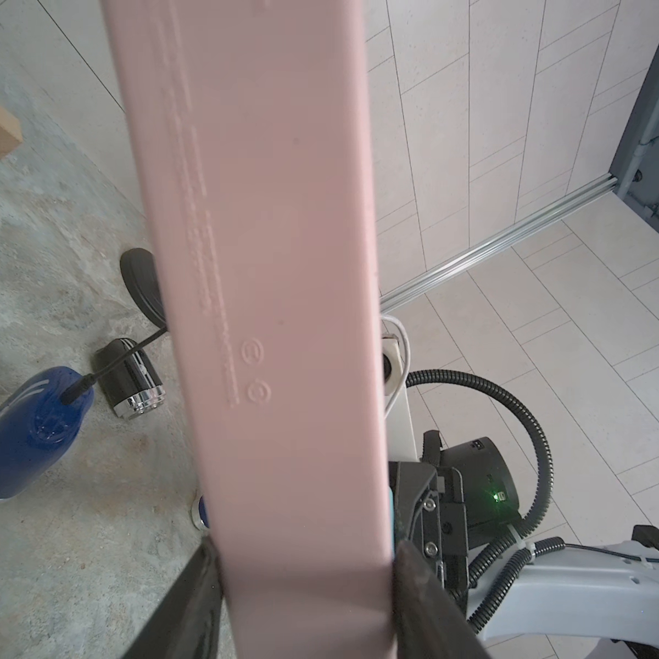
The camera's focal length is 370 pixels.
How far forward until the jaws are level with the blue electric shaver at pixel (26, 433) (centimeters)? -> 9.1 centimeters
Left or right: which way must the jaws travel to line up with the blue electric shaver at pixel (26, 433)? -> Left
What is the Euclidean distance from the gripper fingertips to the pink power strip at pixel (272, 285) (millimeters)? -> 68 millimeters
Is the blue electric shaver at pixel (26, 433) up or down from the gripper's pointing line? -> Down
